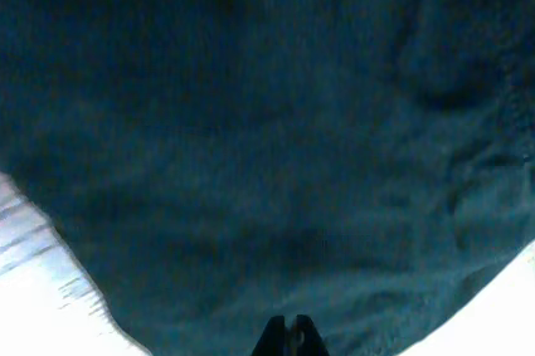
How far the fingers are from the black garment seen at column 297, row 139? -> 2.9 inches
